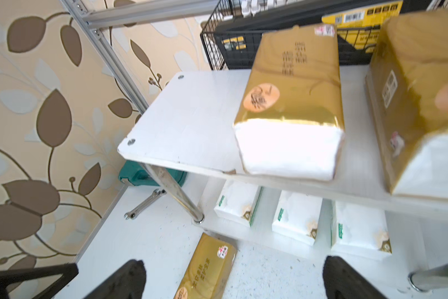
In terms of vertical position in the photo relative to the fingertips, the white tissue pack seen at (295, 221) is further up.
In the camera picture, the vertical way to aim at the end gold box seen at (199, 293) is down.
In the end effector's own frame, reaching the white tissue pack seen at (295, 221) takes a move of 5.2 inches to the right, 7.1 inches down and 9.1 inches forward.
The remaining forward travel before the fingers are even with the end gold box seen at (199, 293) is 7.0 inches.
